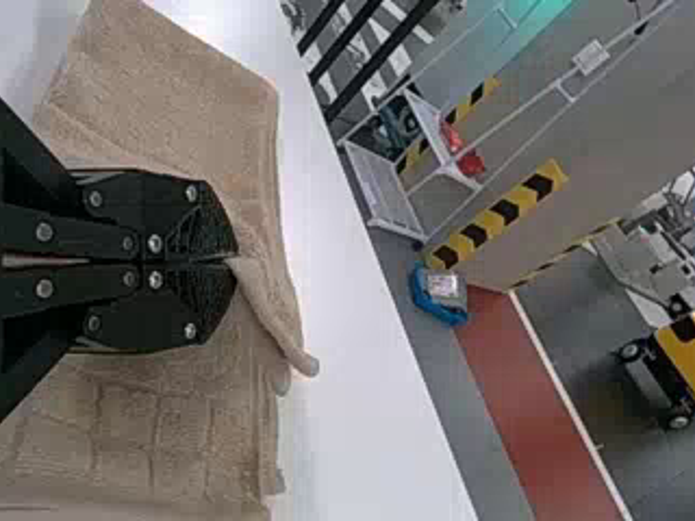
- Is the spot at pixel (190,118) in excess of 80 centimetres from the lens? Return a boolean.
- false
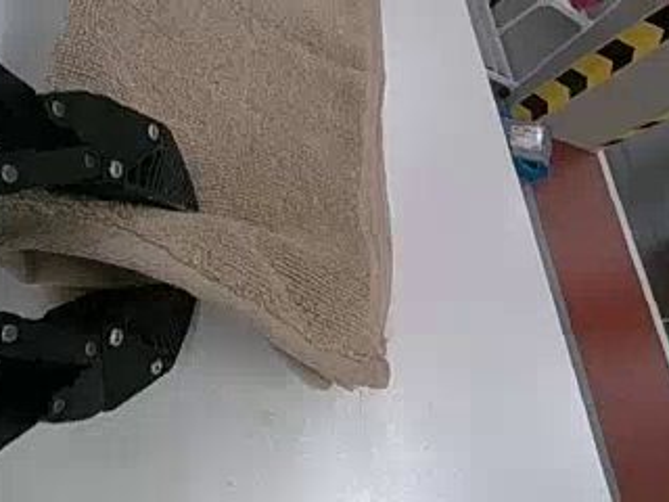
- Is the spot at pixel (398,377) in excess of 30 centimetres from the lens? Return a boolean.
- false
